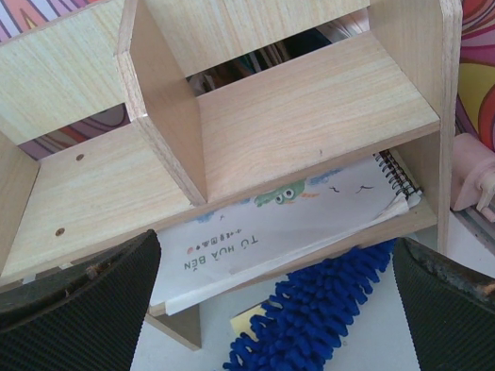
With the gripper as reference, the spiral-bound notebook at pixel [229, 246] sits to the left.
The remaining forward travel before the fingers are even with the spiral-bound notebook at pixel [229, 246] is 130 mm.
